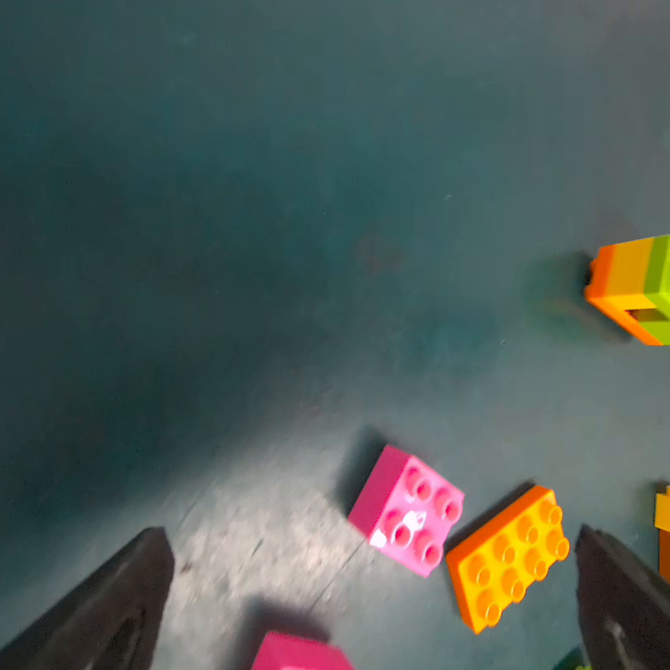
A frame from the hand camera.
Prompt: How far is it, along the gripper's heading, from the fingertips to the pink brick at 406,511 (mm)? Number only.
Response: 44

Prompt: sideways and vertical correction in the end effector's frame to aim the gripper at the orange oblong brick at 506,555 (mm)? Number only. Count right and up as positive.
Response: (56, -81)

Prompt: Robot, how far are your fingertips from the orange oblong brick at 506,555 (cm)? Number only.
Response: 11.4

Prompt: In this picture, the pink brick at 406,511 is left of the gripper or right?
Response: right

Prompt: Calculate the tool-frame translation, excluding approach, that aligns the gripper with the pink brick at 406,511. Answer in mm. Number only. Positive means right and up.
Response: (10, -38)

